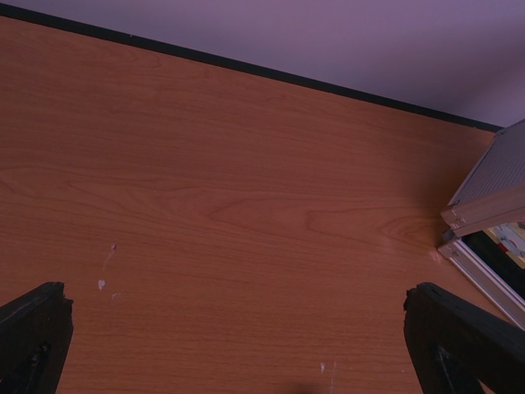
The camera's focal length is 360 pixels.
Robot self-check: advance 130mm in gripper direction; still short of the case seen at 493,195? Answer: yes
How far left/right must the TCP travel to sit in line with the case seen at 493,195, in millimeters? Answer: right by 252mm
